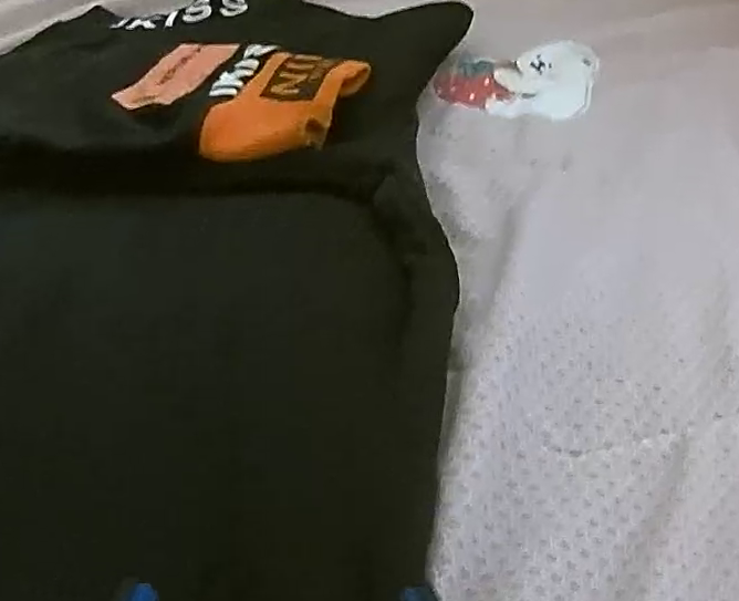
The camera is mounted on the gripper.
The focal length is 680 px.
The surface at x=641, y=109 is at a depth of 31.5 centimeters.
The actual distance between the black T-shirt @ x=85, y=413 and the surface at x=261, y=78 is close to 20.1 centimeters.
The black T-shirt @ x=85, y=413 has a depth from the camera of 18.0 centimeters.
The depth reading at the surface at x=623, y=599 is 14.1 centimeters.
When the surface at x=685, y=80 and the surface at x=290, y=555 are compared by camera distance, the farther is the surface at x=685, y=80.
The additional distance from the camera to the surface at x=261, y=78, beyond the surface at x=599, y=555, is 17.0 centimeters.
